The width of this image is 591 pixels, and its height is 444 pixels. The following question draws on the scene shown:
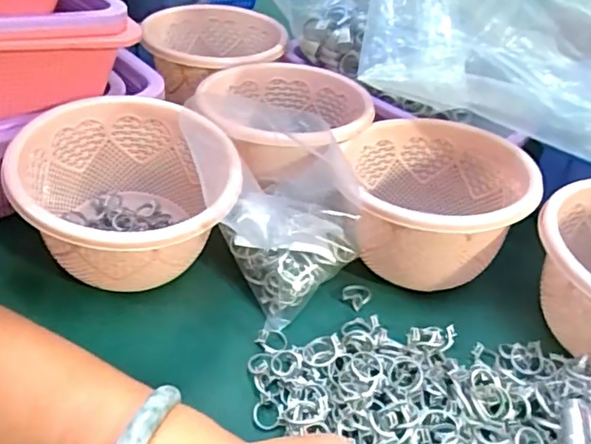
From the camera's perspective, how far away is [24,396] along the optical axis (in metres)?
0.238

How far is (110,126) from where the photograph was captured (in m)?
0.433

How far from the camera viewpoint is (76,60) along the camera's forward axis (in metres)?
0.405

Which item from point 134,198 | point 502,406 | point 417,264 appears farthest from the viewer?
point 134,198

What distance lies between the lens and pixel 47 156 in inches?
15.85

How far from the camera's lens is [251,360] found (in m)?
0.370

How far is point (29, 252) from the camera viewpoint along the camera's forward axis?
433mm

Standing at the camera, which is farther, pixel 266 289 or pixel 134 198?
pixel 134 198

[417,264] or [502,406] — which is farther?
[417,264]

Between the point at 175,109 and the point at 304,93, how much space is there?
0.159m

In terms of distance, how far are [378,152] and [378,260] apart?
10.6cm

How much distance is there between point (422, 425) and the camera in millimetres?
337

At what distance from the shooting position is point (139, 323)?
395mm

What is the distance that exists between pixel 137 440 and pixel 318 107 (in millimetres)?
385

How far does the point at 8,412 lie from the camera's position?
234 mm

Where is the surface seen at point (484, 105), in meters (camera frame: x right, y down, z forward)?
(0.147, -0.090, 0.436)

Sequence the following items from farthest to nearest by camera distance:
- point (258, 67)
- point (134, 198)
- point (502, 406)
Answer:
1. point (258, 67)
2. point (134, 198)
3. point (502, 406)

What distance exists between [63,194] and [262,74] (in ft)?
0.704

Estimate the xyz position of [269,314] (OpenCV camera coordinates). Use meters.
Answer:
(-0.019, 0.065, 0.403)

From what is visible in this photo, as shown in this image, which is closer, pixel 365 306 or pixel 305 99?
pixel 365 306

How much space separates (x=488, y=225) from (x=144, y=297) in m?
0.242

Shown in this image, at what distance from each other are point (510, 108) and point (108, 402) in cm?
35.4

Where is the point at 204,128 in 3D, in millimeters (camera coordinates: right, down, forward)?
(-65, -67, 403)
